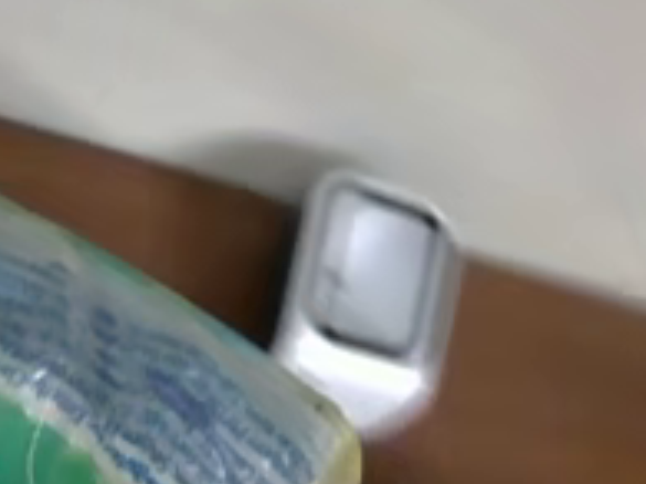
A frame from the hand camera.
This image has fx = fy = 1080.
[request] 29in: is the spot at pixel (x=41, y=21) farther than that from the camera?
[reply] No.
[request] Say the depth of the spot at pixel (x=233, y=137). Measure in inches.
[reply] That's 24.0in.
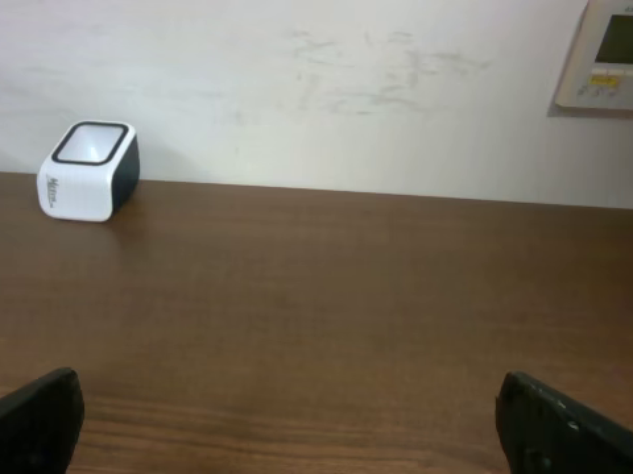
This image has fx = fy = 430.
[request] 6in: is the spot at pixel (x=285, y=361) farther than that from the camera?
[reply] Yes.
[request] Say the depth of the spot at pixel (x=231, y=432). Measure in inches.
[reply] That's 10.8in.
